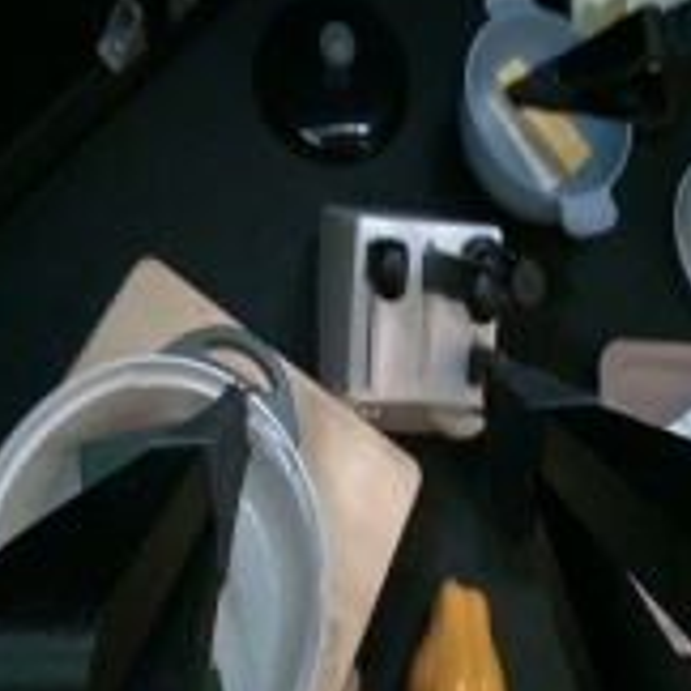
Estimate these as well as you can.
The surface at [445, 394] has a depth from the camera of 32.2 cm.
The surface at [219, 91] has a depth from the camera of 47.5 cm.
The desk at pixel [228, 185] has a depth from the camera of 45.3 cm.
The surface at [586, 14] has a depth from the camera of 53.0 cm.
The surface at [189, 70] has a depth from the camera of 47.6 cm.
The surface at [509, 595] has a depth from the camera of 39.6 cm.
